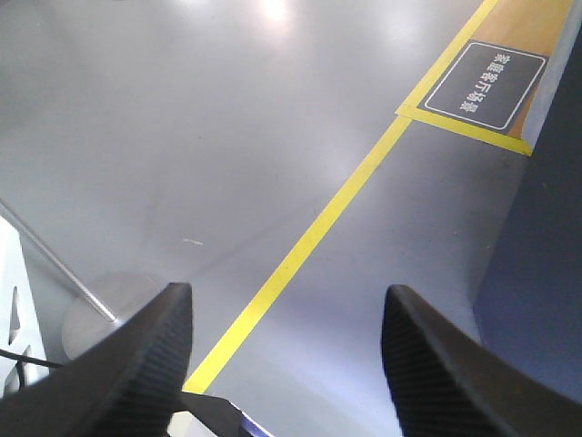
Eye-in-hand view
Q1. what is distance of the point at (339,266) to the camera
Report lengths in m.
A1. 1.239 m.

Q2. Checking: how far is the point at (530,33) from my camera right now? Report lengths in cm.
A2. 169.1 cm.

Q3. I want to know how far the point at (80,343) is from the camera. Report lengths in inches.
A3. 45.1 in.

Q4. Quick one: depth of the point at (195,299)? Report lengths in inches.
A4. 48.7 in.

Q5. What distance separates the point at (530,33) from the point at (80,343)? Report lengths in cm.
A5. 181.9 cm.

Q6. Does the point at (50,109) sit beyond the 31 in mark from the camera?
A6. Yep.

